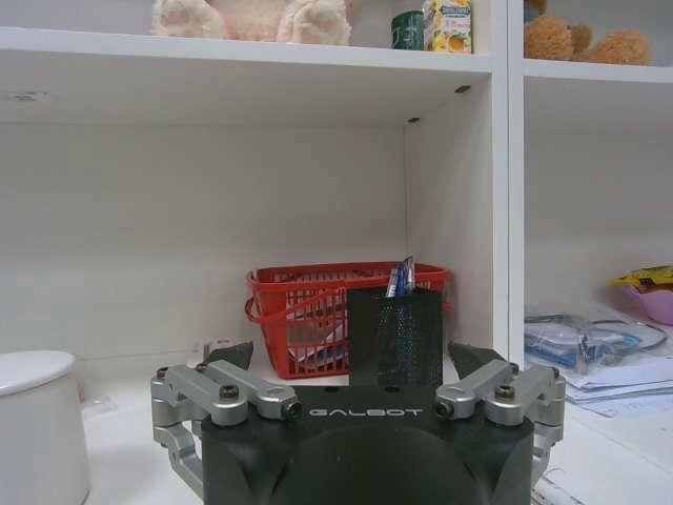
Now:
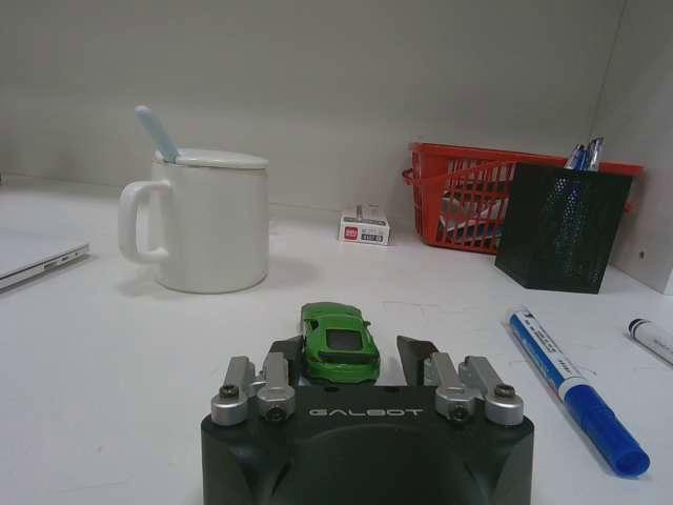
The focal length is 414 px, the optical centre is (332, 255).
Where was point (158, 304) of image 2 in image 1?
out of view
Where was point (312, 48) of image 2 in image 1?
[131, 193]
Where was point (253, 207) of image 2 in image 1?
[57, 425]
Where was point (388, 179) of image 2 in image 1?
[234, 309]
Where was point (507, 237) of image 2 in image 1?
[354, 360]
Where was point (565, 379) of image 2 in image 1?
out of view
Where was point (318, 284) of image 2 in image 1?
[158, 485]
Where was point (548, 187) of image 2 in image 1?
[376, 315]
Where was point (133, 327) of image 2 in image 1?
out of view
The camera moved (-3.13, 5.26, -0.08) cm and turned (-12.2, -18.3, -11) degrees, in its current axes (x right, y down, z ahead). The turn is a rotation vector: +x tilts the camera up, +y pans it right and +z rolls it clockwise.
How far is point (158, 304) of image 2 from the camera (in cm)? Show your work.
Match in image 1: out of view, so can't triangulate
Estimated depth ~ 27.0 cm
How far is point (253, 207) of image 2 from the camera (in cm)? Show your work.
Match in image 1: (57, 425)
Lens distortion: small
Corrected for the turn = (57, 425) rotated by (12.2, 18.3, 11) degrees = (212, 279)
Disparity in y = 279 - 207 = 72 px
Pixels from centre = 279 - 255 = 24 px
Depth = (focal length * move down - pixels from centre * move ahead) / disparity = (414 * 5.26 - 24 * (-0.08)) / 72 = (2177.64 - (-1.92)) / 72 = 2179.56 / 72 = 30.3 cm
